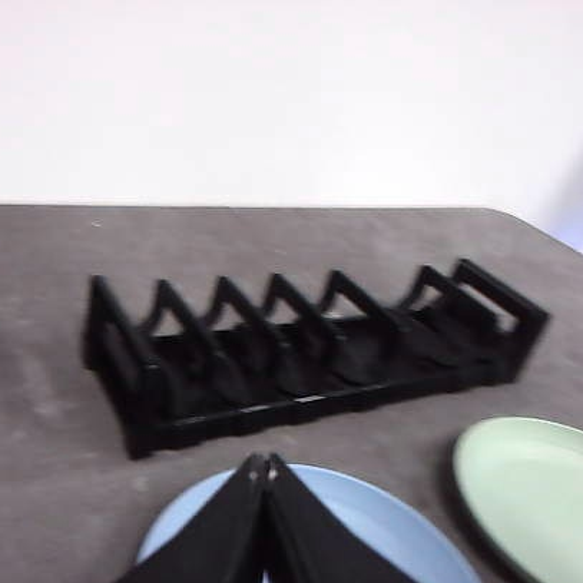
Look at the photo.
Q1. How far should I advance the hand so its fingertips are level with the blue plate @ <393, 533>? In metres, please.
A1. 0.235 metres

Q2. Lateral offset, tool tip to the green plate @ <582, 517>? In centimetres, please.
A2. right: 24.1 centimetres

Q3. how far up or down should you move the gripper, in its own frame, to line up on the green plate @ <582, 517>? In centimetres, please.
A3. down: 22.4 centimetres

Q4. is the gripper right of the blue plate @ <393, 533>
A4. no

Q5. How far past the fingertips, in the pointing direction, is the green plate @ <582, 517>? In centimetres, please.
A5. 30.2 centimetres

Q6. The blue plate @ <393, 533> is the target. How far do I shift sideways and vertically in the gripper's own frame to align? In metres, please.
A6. right: 0.083 metres and down: 0.189 metres

